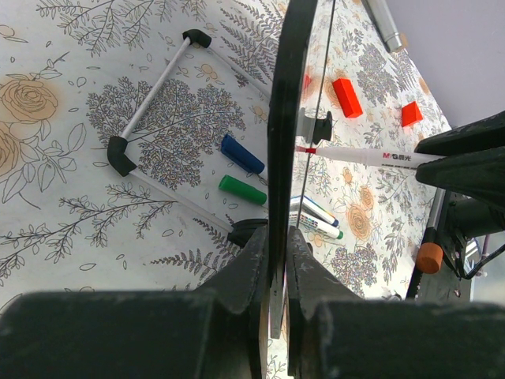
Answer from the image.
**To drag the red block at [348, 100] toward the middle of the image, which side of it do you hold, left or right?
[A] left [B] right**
A

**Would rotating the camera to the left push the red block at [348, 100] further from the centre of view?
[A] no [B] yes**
B

